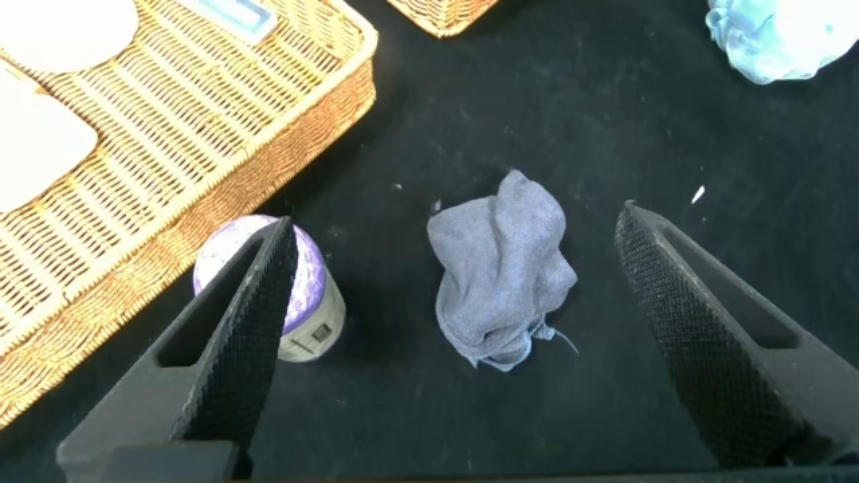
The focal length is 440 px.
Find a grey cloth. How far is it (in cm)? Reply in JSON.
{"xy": [497, 235], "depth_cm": 28.8}
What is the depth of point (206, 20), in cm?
38.1
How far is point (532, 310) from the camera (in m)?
0.279
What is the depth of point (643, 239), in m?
0.106
